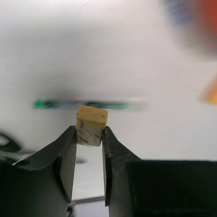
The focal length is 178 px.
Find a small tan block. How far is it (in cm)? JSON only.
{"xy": [91, 123], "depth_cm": 12.8}
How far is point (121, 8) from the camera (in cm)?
18.2
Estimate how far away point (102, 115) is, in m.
0.131
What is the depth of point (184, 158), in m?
0.320
